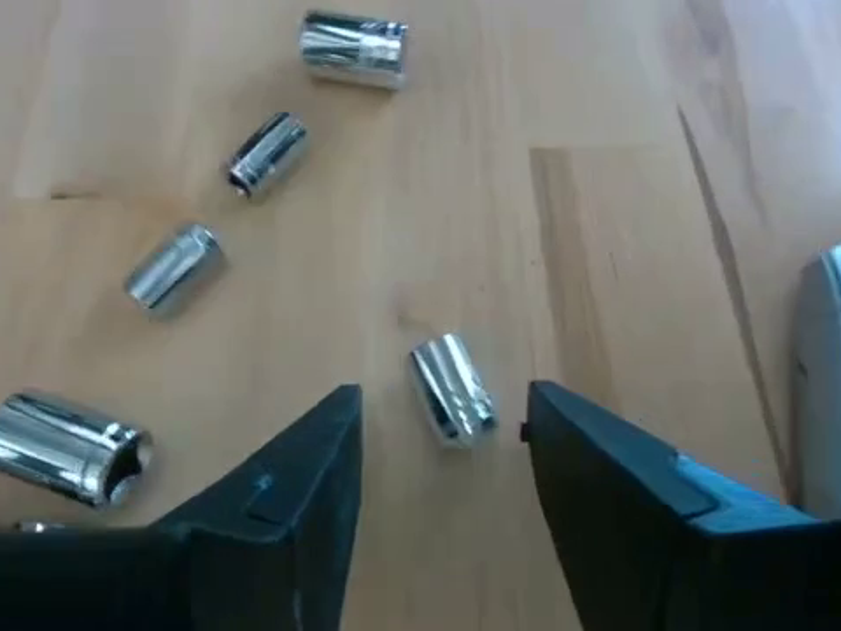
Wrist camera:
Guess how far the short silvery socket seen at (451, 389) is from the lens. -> 0.120 m
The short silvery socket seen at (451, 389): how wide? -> 0.013 m
